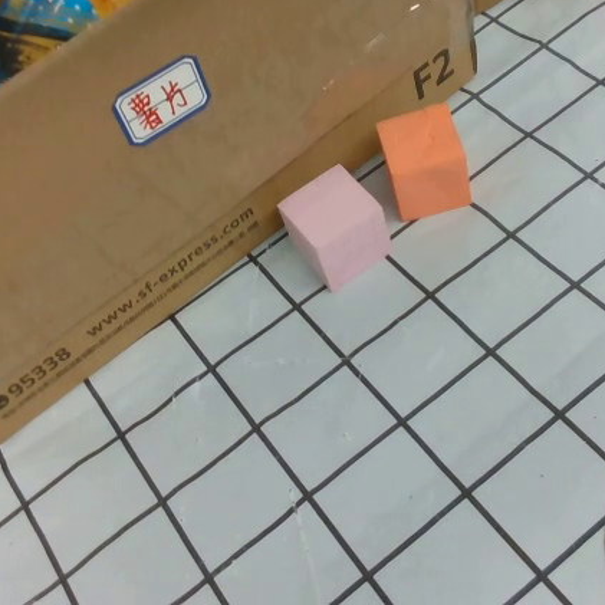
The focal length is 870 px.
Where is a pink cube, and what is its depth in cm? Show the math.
Location: (335, 223)
Opposite edges: (309, 183), (367, 268)
Apparent span = sqrt((367 - 309)^2 + (268 - 183)^2) = 103 px
Physical span ≈ 4.8 cm
Distance = focal length * physical span / apparent span = 870 * 4.8 / 103 = 40.5 cm
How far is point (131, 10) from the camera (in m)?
0.310
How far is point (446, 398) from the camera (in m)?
0.360
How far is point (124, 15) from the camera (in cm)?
30.9
